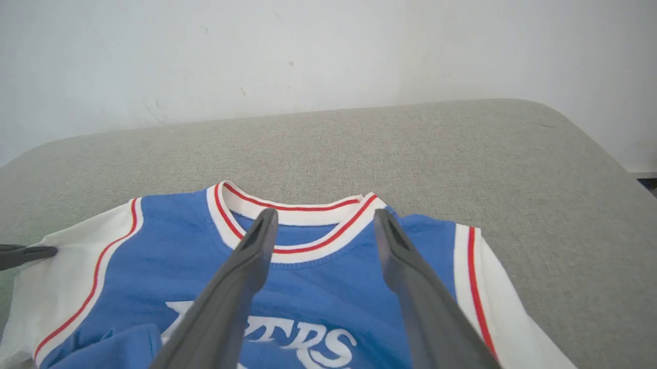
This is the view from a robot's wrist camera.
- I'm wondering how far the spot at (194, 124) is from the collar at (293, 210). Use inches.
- It comes to 13.2in.
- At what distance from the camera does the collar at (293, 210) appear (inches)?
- 10.0in.
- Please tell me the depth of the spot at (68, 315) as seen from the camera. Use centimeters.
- Looks like 20.1cm.
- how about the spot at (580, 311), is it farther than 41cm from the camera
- no
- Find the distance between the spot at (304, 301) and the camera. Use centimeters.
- The depth is 18.5cm.
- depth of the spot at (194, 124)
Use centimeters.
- About 47.1cm.
